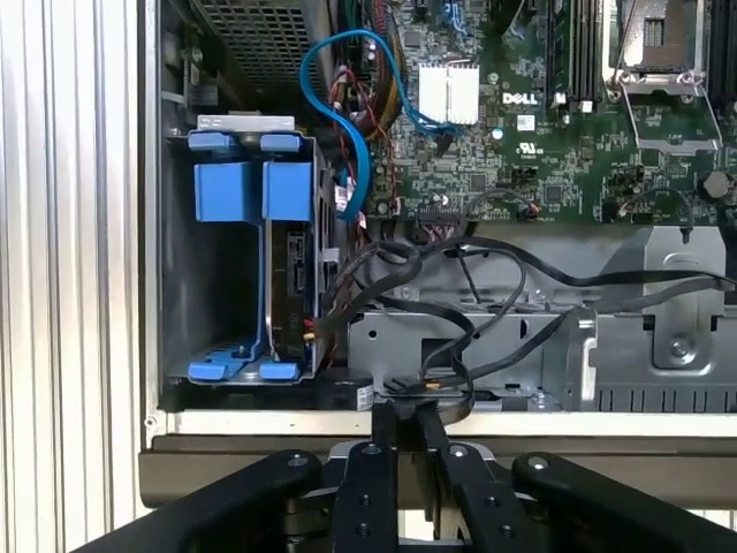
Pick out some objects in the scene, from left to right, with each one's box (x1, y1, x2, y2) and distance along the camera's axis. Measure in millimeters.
- blue hard drive caddy: [187, 130, 337, 386], 207 mm
- silver heatsink: [191, 0, 337, 93], 234 mm
- black cable bundle: [314, 236, 737, 395], 237 mm
- green motherboard: [367, 0, 737, 225], 346 mm
- silver heatsink: [419, 65, 480, 126], 333 mm
- black RAM slot: [546, 1, 562, 105], 332 mm
- black RAM slot: [570, 0, 601, 101], 330 mm

